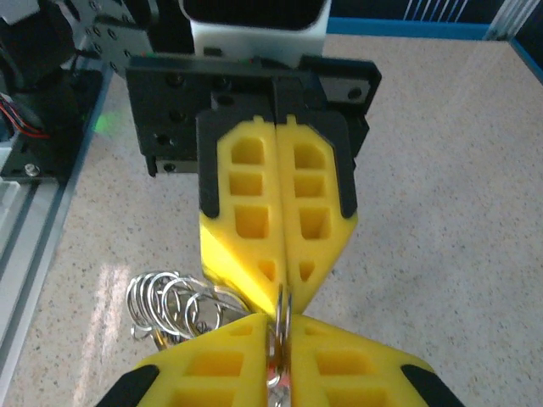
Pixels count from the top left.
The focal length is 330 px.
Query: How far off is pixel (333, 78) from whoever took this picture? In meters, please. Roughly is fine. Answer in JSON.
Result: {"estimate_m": 0.14}
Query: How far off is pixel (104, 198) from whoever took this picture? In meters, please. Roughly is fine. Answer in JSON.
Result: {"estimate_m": 0.37}
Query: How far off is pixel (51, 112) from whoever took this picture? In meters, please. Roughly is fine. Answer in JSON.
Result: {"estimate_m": 0.37}
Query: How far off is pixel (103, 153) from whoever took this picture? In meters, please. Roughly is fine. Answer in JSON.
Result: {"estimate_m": 0.40}
